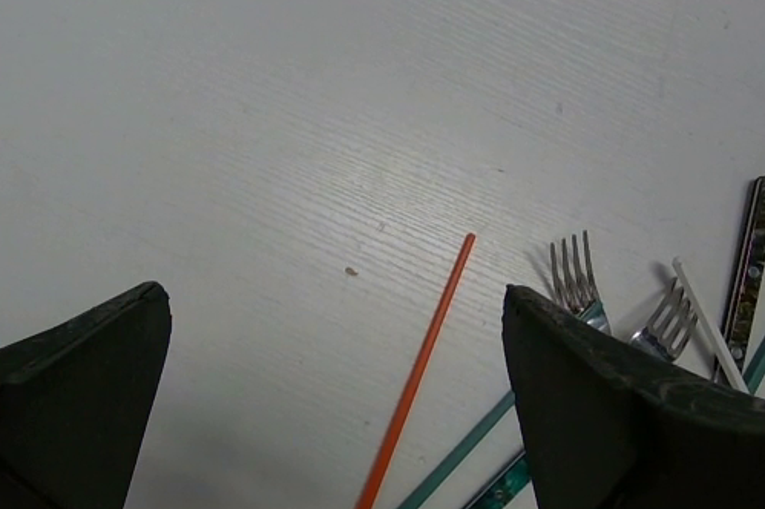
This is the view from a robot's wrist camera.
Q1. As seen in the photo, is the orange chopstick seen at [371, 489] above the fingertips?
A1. No.

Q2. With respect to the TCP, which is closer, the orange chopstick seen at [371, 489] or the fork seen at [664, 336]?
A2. My pick is the orange chopstick.

